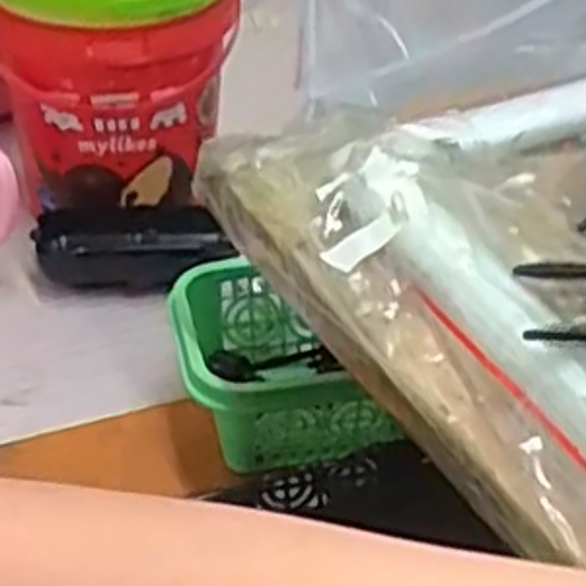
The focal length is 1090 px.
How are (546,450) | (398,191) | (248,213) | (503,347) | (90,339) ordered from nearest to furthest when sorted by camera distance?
(546,450) < (503,347) < (398,191) < (248,213) < (90,339)

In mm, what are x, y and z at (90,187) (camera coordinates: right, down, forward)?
(-108, -56, 581)

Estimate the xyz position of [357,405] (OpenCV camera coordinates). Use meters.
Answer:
(0.025, 0.045, 0.437)

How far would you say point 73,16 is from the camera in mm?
530

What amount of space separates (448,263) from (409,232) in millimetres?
20

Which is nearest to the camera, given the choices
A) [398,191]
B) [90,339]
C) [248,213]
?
[398,191]

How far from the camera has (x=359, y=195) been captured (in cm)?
36.1

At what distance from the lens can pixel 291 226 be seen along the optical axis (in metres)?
0.36

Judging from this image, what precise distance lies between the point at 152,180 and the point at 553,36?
0.699ft

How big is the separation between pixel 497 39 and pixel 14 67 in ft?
0.81

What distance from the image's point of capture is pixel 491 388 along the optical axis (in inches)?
11.38

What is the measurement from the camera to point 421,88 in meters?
0.50

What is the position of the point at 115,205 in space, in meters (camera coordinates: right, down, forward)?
(-0.096, -0.047, 0.588)

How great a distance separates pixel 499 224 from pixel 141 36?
24.5cm

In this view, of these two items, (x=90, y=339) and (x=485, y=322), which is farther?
(x=90, y=339)

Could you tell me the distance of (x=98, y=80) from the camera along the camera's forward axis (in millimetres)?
535

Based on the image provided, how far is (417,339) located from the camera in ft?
1.02

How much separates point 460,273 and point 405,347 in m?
0.03

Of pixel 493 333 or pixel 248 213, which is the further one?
pixel 248 213

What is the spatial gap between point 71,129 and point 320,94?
0.436ft

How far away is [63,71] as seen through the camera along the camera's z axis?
53.6cm

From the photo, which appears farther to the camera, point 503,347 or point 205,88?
point 205,88

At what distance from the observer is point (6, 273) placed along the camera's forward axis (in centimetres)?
57.0
